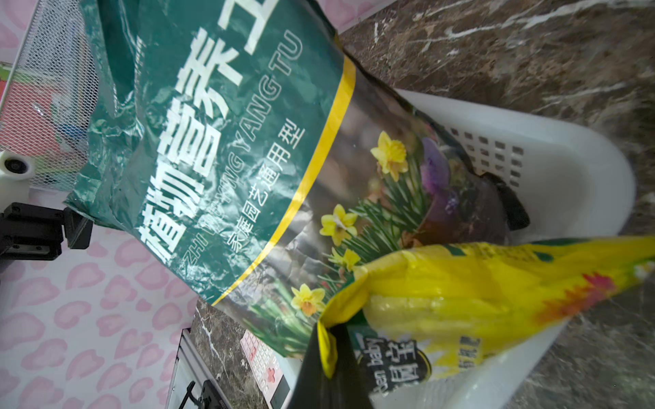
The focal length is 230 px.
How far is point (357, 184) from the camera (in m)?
0.13
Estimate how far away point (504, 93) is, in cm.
23.8
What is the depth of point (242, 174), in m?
0.13
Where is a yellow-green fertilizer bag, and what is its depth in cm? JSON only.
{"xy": [267, 166], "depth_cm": 12.6}
